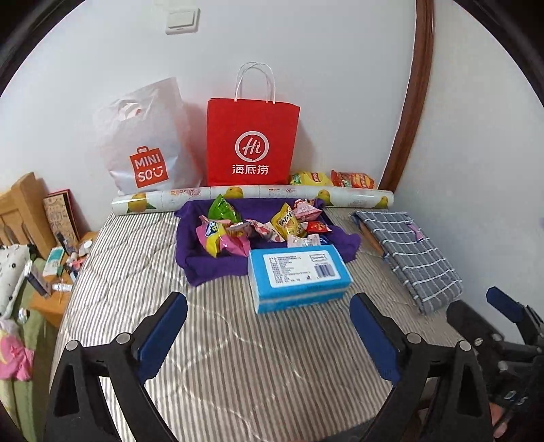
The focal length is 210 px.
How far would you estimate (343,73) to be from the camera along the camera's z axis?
469 mm

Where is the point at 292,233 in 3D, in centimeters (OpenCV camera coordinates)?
(4.9, -0.5, 43.0)

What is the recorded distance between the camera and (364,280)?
388 mm

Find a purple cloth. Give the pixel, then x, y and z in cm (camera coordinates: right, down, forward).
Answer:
[211, 269], at (-9.7, 5.5, 34.1)

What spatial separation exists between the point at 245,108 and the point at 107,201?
0.58 meters

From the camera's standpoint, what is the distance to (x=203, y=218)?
41.3 cm

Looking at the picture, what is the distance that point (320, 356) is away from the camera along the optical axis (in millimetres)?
261

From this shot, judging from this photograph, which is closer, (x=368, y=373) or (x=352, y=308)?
(x=352, y=308)

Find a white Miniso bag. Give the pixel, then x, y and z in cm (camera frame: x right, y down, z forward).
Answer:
(146, 153), at (-28.8, -19.6, 40.5)

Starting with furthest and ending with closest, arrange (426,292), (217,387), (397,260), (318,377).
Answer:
(397,260) > (426,292) > (318,377) > (217,387)

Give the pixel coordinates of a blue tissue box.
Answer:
(299, 269)

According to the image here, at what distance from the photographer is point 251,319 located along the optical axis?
0.30 meters

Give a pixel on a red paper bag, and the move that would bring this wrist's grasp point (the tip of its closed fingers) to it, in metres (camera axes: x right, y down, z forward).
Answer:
(252,143), offset (-0.041, -0.265, 0.351)

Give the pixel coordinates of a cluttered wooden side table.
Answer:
(51, 304)

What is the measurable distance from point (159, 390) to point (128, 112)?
510 mm

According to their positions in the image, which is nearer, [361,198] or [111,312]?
[111,312]

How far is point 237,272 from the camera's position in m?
0.36

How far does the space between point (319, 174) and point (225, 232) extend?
1.420 feet

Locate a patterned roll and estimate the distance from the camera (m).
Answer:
[252,196], 0.515 m

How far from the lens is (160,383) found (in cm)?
19.7

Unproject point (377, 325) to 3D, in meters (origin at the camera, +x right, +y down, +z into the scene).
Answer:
(0.048, 0.039, 0.077)

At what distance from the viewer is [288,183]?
0.60 m

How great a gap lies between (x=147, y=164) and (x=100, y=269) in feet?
0.88
